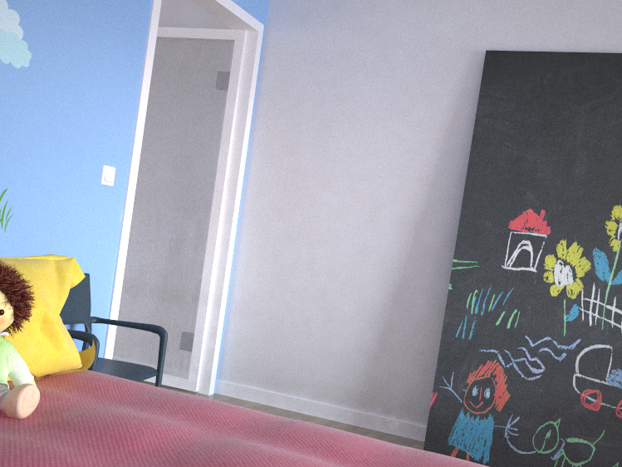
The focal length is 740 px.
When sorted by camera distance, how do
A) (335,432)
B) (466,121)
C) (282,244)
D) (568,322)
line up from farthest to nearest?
(282,244) > (466,121) > (568,322) > (335,432)

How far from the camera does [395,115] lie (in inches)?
155

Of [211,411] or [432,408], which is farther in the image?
[432,408]

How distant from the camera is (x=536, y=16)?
3683 mm

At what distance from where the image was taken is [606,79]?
3494 mm

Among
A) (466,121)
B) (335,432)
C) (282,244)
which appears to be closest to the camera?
(335,432)

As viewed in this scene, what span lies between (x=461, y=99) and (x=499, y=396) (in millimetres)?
1506

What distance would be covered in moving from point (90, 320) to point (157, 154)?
5.10ft

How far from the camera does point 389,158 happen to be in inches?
155

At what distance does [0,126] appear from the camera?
258 centimetres

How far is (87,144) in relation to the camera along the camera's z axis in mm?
3001

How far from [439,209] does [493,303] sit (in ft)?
1.91

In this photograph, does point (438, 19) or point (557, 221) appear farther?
point (438, 19)

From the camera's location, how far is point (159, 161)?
14.2 ft

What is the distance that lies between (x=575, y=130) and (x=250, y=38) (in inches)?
72.8

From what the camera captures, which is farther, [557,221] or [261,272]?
[261,272]

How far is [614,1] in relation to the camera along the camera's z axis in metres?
3.55

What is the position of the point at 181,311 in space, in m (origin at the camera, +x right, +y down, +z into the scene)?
(-0.74, 0.45, 4.21)

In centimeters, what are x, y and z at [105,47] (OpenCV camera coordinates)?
(-84, -76, 304)

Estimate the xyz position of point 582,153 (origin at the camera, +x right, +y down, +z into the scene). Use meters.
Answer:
(1.28, -0.38, 3.48)

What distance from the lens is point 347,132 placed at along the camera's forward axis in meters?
4.03

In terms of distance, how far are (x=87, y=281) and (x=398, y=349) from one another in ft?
5.41

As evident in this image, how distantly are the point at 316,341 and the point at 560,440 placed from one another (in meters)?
1.35
